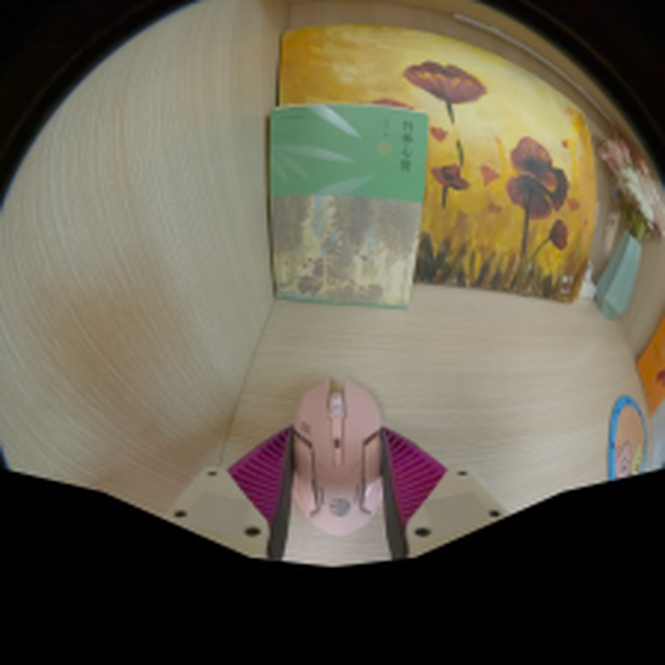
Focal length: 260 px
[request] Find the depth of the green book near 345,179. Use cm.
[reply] 23.4 centimeters
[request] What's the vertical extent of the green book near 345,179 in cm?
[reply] 22.3 centimeters
